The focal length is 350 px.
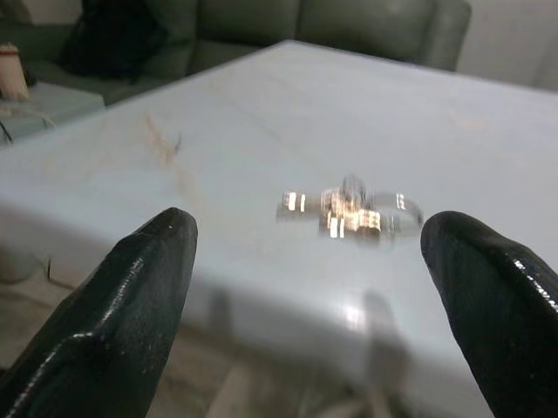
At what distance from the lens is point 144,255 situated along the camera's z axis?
7.2cm

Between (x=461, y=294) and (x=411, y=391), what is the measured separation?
0.108 metres

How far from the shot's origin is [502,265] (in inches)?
2.75

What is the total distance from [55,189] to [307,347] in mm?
196

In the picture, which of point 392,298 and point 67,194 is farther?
point 67,194

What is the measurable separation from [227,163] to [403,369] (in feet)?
0.665

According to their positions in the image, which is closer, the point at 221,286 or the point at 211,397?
the point at 221,286

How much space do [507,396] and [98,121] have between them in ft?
1.213

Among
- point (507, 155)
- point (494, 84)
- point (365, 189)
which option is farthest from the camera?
point (494, 84)

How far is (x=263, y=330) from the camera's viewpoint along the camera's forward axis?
18.4 centimetres

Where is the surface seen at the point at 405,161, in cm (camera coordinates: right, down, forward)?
(12.5, -4.1, 34.4)

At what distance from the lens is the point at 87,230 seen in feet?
0.689

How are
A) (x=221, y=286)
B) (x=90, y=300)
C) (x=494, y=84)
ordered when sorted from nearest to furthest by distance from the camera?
(x=90, y=300) < (x=221, y=286) < (x=494, y=84)

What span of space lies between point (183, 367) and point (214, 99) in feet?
2.399

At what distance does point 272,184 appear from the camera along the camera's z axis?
0.276m

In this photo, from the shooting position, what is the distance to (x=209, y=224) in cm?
22.7

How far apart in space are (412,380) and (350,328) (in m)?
0.036

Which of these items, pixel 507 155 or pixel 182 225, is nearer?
pixel 182 225

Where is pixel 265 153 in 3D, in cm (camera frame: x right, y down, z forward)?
(-1.1, -4.6, 32.5)

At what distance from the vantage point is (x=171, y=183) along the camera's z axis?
264 mm

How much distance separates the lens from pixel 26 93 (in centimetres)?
113.6

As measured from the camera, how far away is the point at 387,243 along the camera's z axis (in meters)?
0.226

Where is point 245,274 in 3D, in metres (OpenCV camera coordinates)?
(-0.017, 0.038, 0.193)
